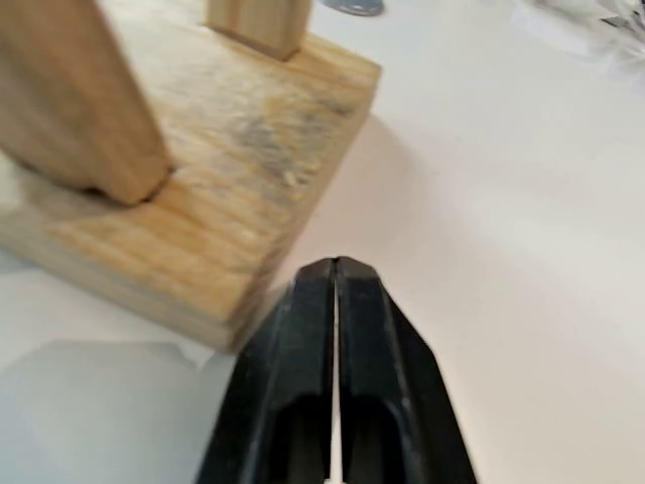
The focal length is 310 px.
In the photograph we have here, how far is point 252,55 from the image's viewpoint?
0.125 meters

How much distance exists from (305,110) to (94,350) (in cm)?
10.1

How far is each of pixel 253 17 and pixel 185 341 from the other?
12.2cm

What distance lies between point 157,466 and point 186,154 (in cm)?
8.1

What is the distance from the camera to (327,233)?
0.107 m

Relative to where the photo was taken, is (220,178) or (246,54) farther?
(246,54)

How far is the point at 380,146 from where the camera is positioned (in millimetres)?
143

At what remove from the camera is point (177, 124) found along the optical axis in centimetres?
9.6

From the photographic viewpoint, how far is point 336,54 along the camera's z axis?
0.461ft

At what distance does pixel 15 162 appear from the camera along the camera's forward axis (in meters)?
0.080

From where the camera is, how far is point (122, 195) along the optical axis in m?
0.078

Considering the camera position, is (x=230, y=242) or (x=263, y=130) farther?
(x=263, y=130)

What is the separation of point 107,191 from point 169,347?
4.3cm

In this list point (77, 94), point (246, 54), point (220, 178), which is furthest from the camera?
point (246, 54)

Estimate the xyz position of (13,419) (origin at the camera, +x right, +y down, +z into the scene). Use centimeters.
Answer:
(-7.3, 3.8, 6.9)

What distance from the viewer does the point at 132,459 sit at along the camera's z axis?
7.0 cm

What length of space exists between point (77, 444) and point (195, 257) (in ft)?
0.163

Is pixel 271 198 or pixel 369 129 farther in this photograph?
pixel 369 129

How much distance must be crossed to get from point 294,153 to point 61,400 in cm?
9.1

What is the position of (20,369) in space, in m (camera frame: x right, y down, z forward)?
(-0.075, 0.028, 0.074)

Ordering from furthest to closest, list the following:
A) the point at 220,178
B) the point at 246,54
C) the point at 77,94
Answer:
the point at 246,54
the point at 220,178
the point at 77,94

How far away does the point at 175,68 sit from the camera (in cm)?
11.1

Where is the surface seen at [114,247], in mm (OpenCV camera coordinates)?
(-52, -2, 75)
